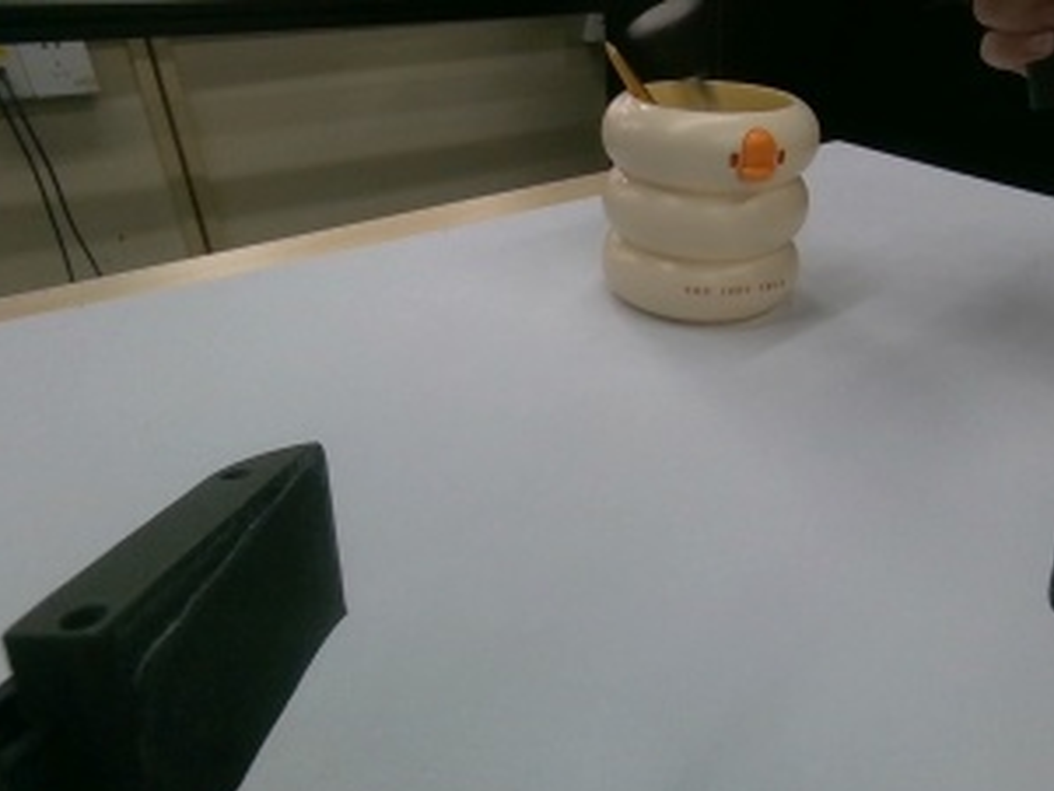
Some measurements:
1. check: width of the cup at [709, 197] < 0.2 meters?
yes
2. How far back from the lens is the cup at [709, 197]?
Along the camera's viewing axis, the cup at [709, 197] is 341 millimeters out.
